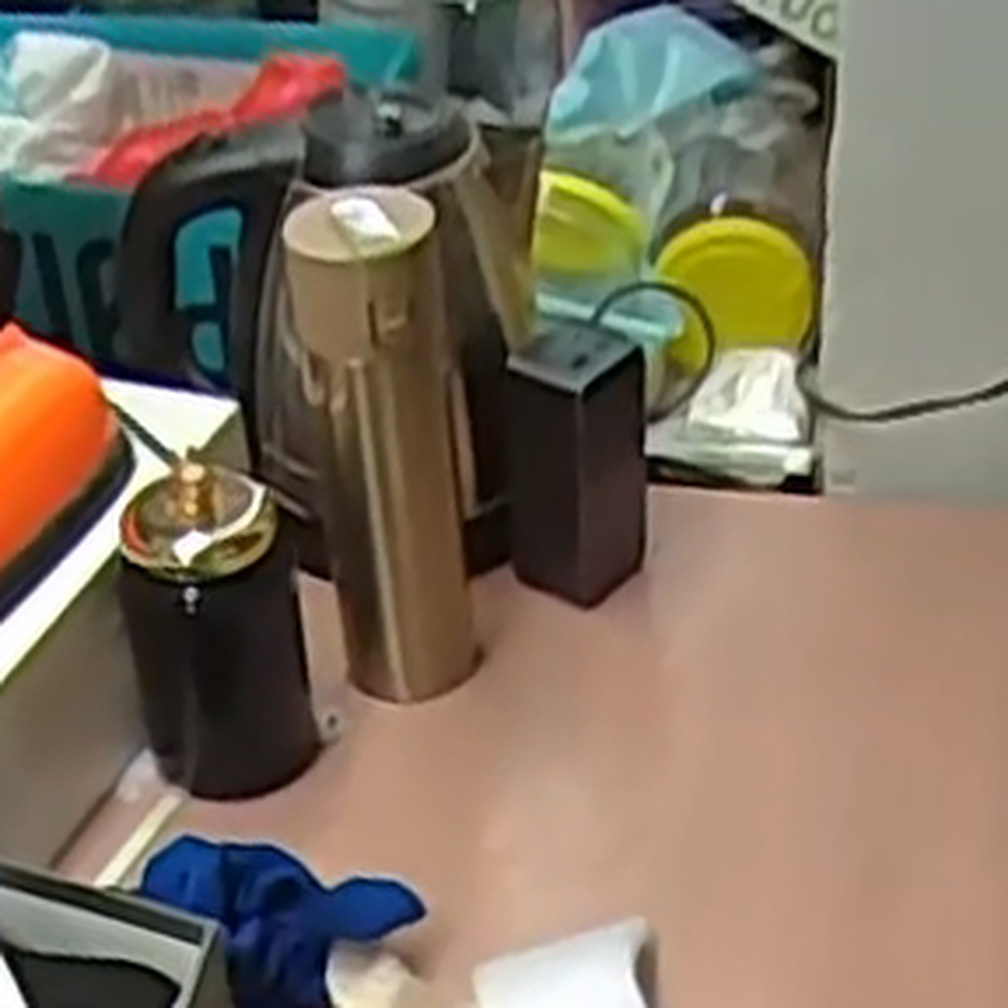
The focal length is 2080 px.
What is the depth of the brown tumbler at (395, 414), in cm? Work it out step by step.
Endpoints: (352, 187), (411, 702)
Physical size ~ 23.6 cm
Apparent size = sqrt((411 - 352)**2 + (702 - 187)**2) = 518 px
Depth = focal length * physical size / apparent size = 2080 * 23.6 / 518 = 94.8 cm
